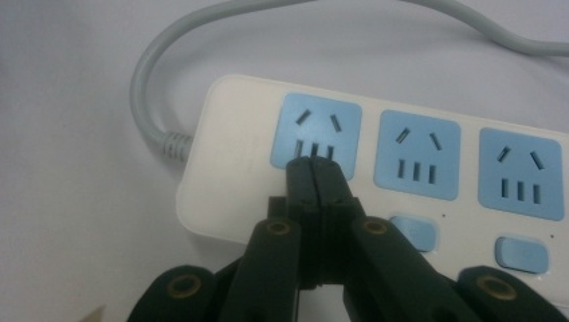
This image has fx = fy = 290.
### At which pixel can you see the power strip, and how far away, in cm?
(230, 181), 11.8 centimeters

### The point at (48, 172) — depth in cm?
14.7

